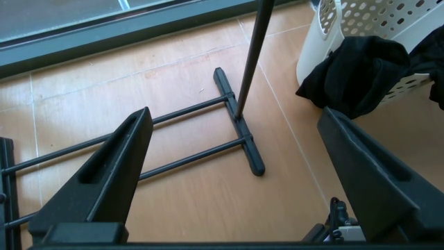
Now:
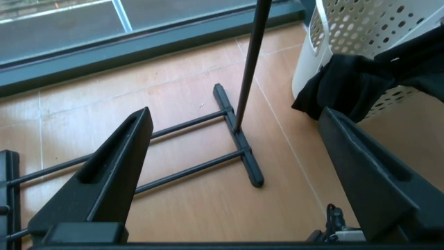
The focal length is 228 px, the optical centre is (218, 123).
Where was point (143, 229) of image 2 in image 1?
[142, 217]
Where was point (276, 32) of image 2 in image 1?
[281, 12]
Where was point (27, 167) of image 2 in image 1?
[22, 154]
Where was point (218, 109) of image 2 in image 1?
[218, 95]
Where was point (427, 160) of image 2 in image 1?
[434, 149]
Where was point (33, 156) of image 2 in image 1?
[27, 143]
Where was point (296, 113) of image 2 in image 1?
[300, 99]
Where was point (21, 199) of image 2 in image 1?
[17, 187]
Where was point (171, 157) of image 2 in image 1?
[170, 144]
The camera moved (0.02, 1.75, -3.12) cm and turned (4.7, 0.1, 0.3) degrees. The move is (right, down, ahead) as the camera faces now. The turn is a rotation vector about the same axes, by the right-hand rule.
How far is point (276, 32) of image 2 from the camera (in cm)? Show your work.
In image 1: (281, 12)
Lens distortion: small
Corrected for the turn = (281, 12) rotated by (-4.7, -0.1, -0.3) degrees = (278, 34)
Parallax in x = 278 - 276 = 2 px, too small to triangulate
Estimated depth ≈ 102.1 cm
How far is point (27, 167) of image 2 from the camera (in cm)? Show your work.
In image 1: (22, 154)
Lens distortion: small
Corrected for the turn = (22, 154) rotated by (-4.7, -0.1, -0.3) degrees = (19, 174)
Parallax in x = 19 - 27 = -8 px, too small to triangulate
Estimated depth ≈ 71.9 cm
